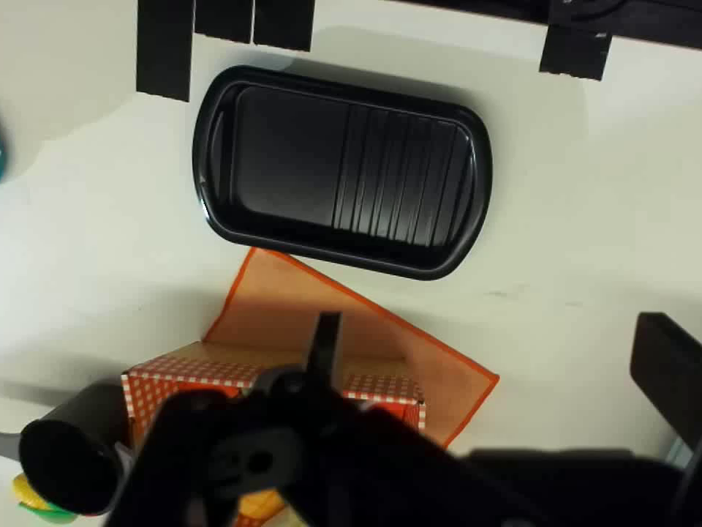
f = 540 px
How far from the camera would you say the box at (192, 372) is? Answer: The range from the camera to the box at (192, 372) is 481 millimetres.
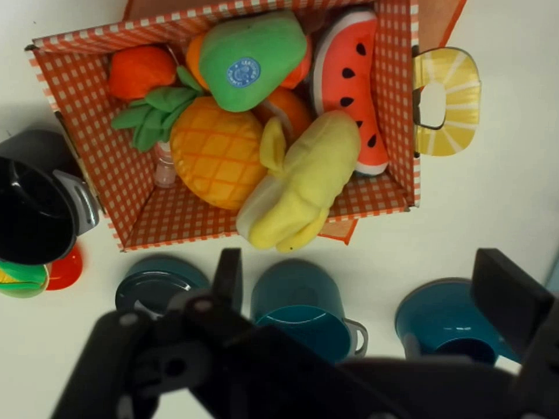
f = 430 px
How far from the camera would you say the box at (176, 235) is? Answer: The range from the camera to the box at (176, 235) is 371 millimetres.
